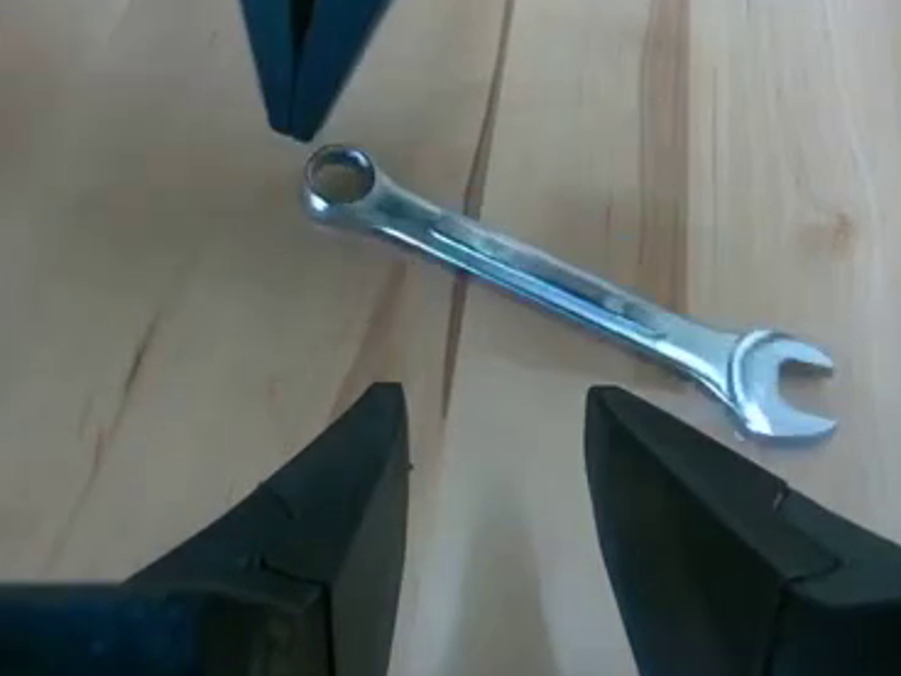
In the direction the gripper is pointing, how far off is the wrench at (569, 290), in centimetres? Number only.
4.8
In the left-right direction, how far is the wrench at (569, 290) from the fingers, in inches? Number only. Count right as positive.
0.7
